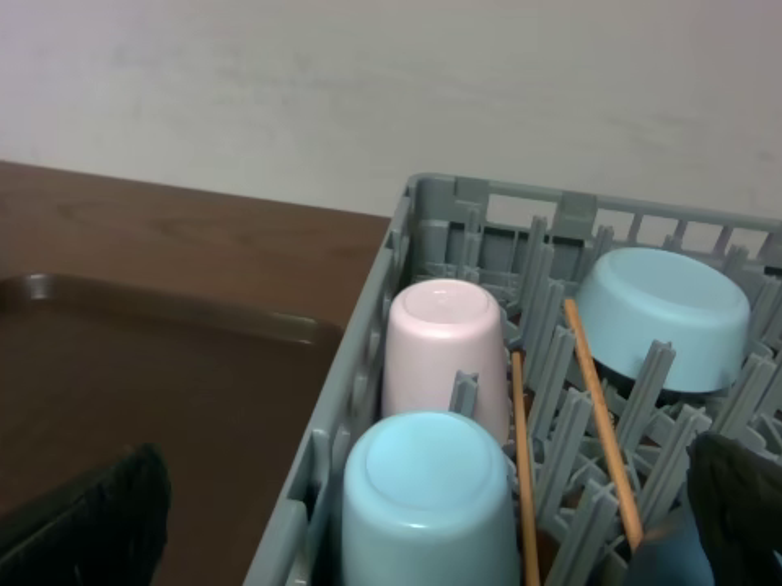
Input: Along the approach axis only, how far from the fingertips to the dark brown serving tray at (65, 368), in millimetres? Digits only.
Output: 221
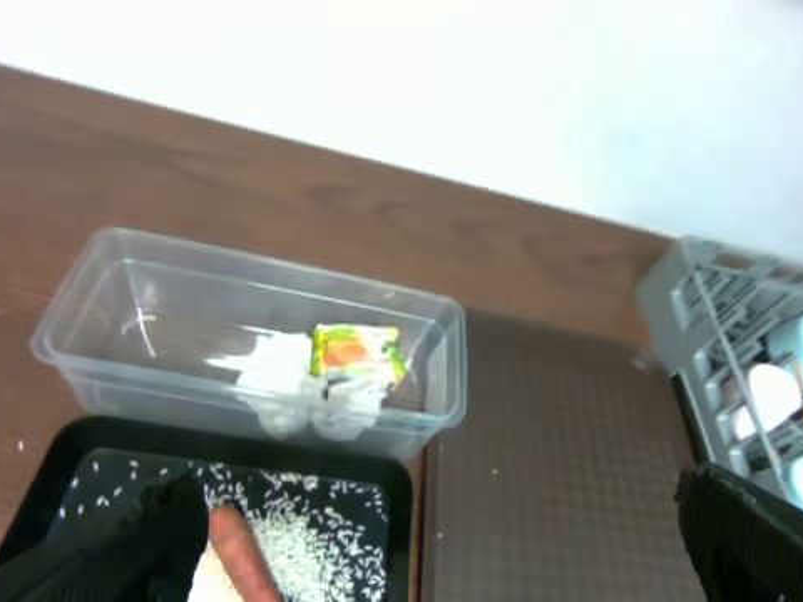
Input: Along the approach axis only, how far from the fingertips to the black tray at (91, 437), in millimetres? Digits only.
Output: 262
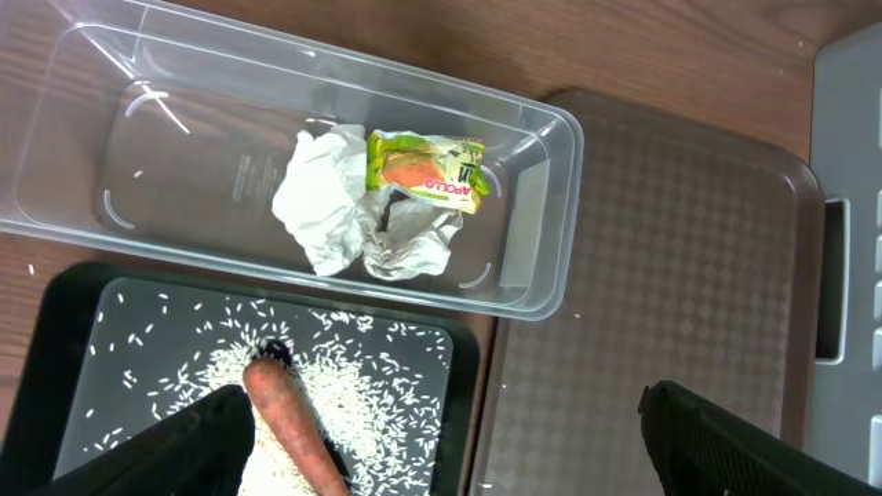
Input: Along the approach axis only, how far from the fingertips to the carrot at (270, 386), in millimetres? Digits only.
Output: 151
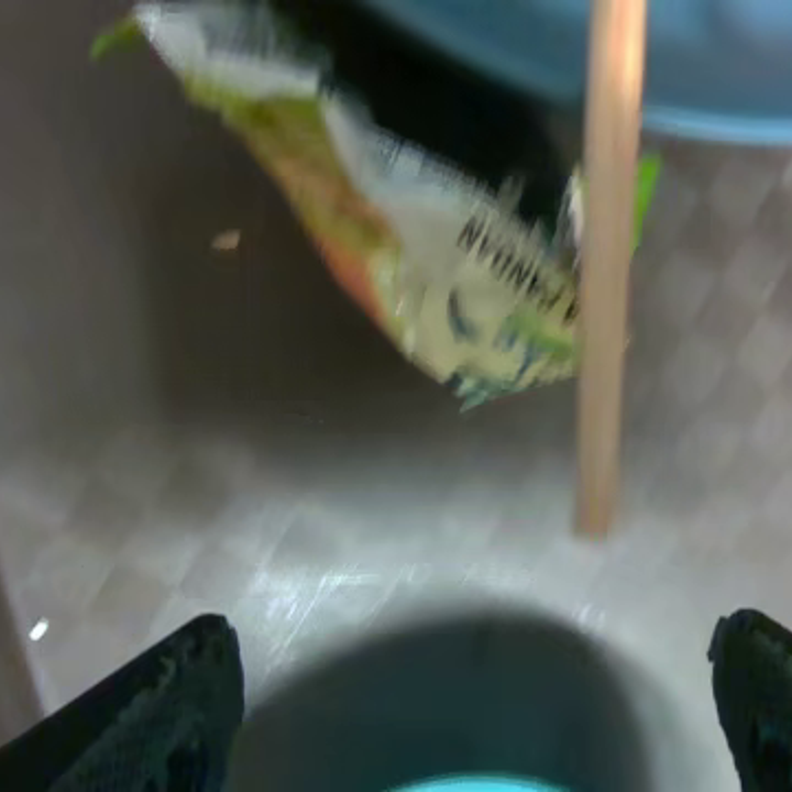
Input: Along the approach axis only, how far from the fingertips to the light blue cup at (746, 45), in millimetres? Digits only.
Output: 87
